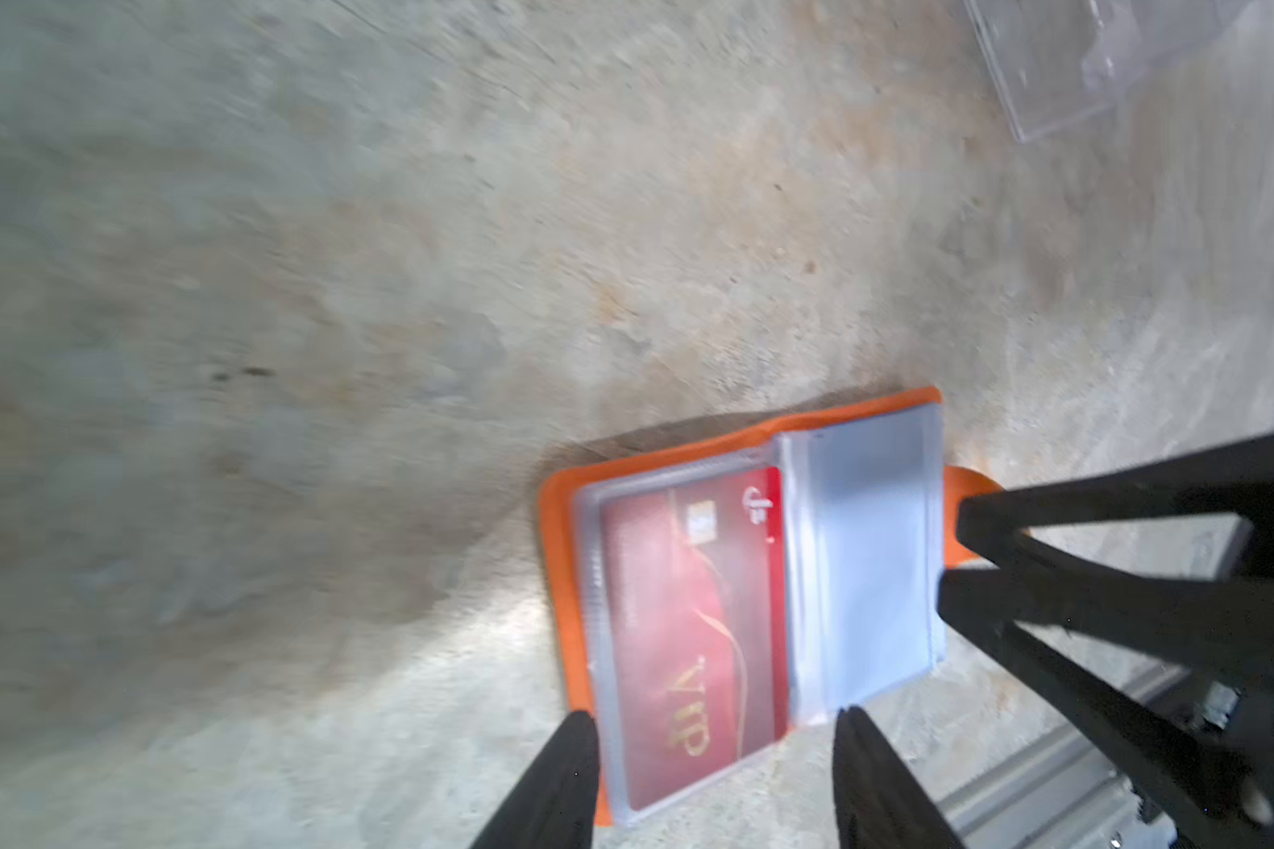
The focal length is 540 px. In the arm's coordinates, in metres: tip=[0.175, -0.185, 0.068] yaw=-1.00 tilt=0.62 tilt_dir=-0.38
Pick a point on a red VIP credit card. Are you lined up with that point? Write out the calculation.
Red VIP credit card: pixel (690, 539)
Where the gripper would land if lowered vertically: (602, 615)
Error right in the picture: about 0.025 m
Error up in the picture: about 0.016 m
Picture right, in the arm's axes = (cos(yaw), sin(yaw)) = (cos(-1.00), sin(-1.00)) = (0.540, -0.841)
Picture up, in the arm's axes = (-sin(yaw), cos(yaw)) = (0.841, 0.540)
Move = error right * picture right + error up * picture up = 0.025 * (0.540, -0.841) + 0.016 * (0.841, 0.540) = (0.027, -0.012) m
New position = tip + move = (0.175, -0.185) + (0.027, -0.012) = (0.202, -0.197) m
Length of the move = sqrt(0.027^2 + (-0.012)^2) = 0.030 m
Lined up (within 0.02 m)? 0.030 >= 0.02, so no
